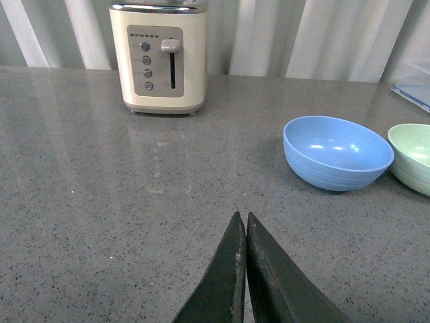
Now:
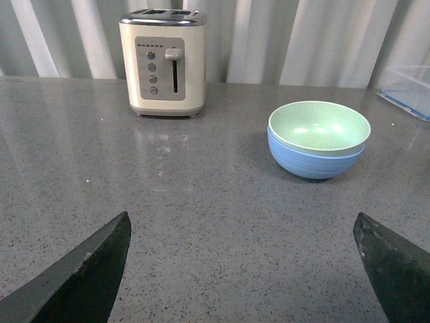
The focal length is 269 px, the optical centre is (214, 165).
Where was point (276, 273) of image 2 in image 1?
hidden
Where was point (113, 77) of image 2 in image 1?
[107, 68]
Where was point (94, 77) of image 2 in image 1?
[87, 67]
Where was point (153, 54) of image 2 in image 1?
[148, 46]
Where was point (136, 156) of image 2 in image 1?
[129, 161]
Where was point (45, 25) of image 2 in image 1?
[31, 9]
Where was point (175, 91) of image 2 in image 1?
[173, 87]
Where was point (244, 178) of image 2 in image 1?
[249, 189]
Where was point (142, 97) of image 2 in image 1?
[136, 93]
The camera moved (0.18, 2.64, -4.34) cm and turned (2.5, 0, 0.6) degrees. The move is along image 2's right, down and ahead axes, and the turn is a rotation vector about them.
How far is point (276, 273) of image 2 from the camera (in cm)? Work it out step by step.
Match in image 1: hidden, so can't triangulate
Depth by eye: about 25.4 cm
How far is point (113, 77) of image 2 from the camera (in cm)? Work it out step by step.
Match in image 1: (107, 68)
Lens distortion: small
Corrected for the turn = (107, 68) rotated by (-2.5, 0, -0.6) degrees = (108, 82)
Shift in x = 108 - 113 = -5 px, too small to triangulate
Depth by eye: about 77.1 cm
